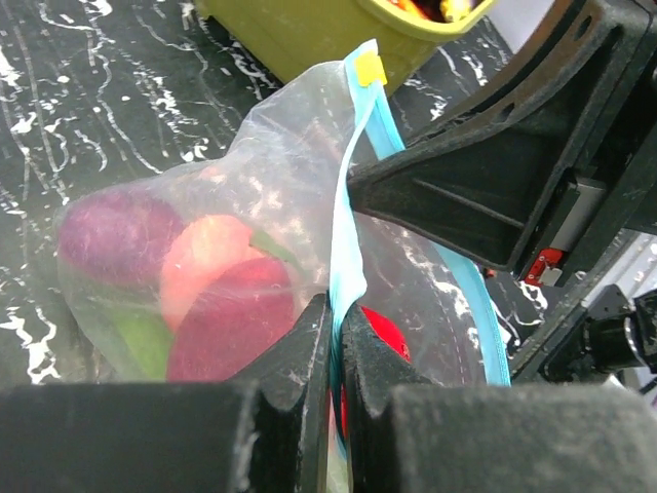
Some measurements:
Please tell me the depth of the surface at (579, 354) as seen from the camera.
Approximately 505 mm.
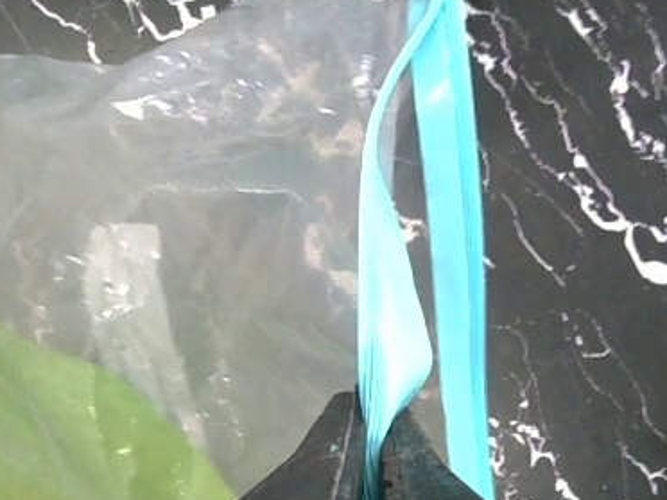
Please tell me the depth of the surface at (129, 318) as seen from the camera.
Approximately 304 mm.
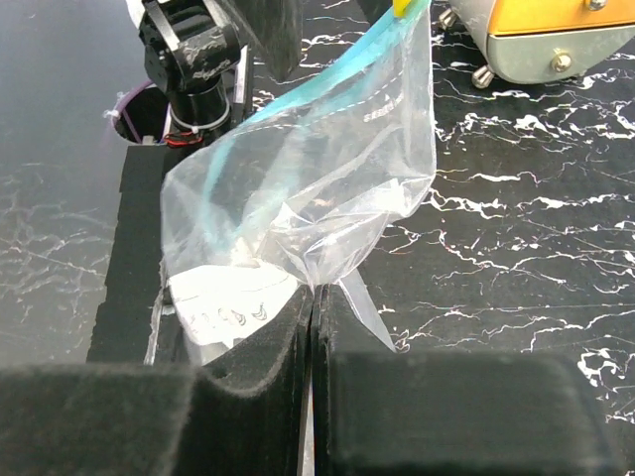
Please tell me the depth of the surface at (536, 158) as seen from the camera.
Approximately 514 mm.
